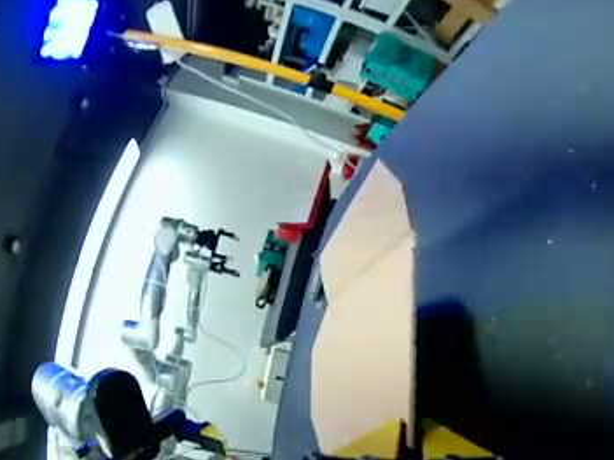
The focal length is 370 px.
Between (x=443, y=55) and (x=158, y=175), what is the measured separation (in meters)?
2.764

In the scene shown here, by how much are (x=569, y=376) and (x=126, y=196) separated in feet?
12.367

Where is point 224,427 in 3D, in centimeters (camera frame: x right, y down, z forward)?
(-80.4, 164.1, 280.2)

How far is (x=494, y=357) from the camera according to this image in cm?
14.7

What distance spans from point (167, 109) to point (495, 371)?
4128 mm

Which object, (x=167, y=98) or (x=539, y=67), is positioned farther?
(x=167, y=98)

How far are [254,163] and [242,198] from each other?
1.264 feet

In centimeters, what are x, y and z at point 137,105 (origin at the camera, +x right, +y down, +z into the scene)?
(-187.8, -133.7, 348.1)

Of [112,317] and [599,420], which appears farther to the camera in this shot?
[112,317]

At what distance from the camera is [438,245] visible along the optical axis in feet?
0.823

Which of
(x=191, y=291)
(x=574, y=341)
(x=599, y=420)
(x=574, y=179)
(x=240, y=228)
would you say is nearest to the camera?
(x=599, y=420)

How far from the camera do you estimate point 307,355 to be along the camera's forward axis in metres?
0.590

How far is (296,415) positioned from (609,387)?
0.537 meters

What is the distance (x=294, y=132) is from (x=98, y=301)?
2479 mm

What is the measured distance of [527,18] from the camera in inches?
8.90

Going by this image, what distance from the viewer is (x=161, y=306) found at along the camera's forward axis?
1.335 meters

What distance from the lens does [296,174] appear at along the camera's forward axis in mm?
3628

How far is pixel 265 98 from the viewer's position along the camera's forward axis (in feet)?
11.772

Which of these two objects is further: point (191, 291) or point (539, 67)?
point (191, 291)

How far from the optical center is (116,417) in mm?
321

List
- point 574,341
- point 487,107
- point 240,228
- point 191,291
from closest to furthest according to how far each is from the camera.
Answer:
point 574,341, point 487,107, point 191,291, point 240,228

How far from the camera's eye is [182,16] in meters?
3.160

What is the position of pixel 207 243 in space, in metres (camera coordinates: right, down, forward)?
(-0.446, 0.051, 1.588)
